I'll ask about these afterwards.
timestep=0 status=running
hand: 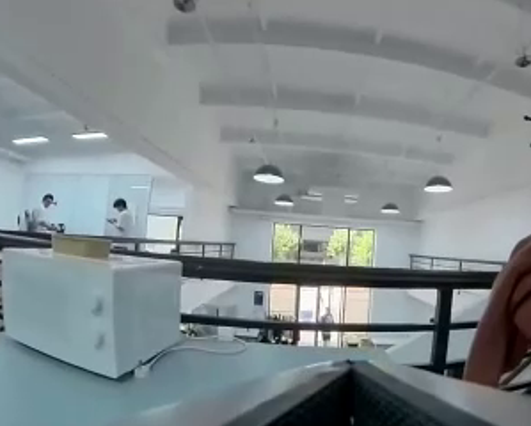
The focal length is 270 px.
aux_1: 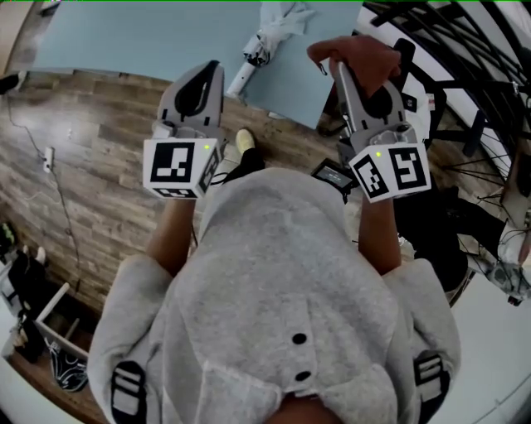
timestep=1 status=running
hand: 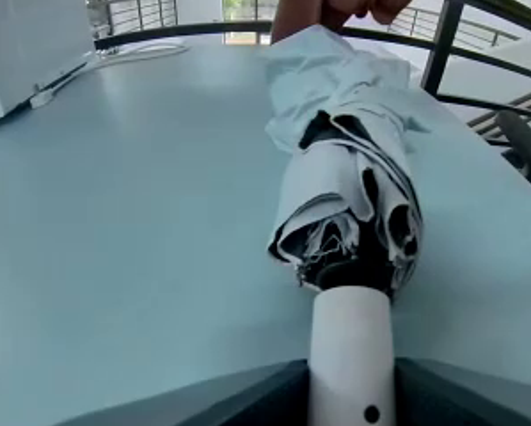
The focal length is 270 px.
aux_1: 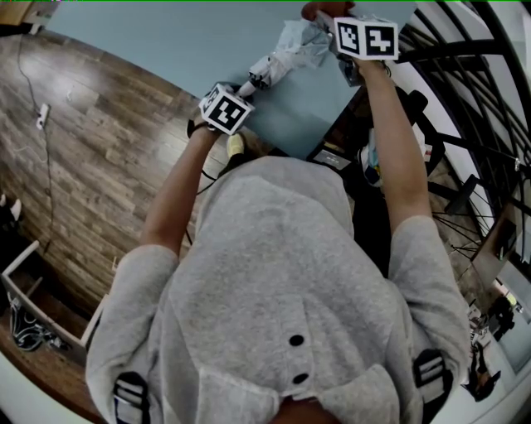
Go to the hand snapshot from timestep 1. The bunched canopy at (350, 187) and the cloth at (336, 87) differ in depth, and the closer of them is the bunched canopy.
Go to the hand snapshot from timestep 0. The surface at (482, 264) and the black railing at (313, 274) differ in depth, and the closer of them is the black railing at (313, 274).
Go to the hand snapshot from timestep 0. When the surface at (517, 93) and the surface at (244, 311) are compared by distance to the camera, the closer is the surface at (517, 93).
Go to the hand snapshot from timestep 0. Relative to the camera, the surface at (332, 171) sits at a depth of 19.6 feet.
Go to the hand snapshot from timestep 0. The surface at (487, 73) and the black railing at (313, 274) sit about 12.9 feet from each other.
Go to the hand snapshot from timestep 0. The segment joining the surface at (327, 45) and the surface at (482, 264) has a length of 15.0 feet.
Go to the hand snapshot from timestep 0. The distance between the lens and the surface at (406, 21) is 8.3 feet.
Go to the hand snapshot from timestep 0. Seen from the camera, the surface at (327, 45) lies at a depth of 10.2 feet.
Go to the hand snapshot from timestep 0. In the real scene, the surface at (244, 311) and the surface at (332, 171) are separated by 13.4 feet, point to point.
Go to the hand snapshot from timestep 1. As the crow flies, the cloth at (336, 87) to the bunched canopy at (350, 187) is 0.3 feet.
